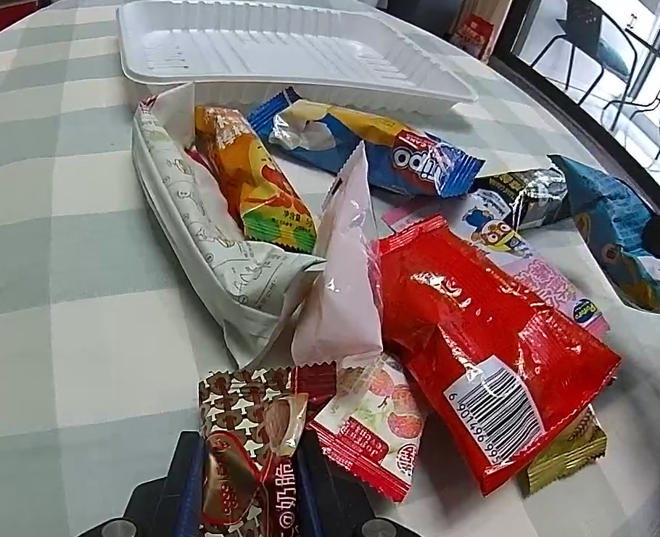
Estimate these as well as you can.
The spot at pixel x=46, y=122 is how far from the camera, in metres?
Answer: 0.238
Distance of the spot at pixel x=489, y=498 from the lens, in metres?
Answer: 0.147
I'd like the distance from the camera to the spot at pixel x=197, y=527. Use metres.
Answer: 0.083
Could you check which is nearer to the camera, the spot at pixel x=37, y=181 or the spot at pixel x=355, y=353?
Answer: spot at pixel x=355, y=353
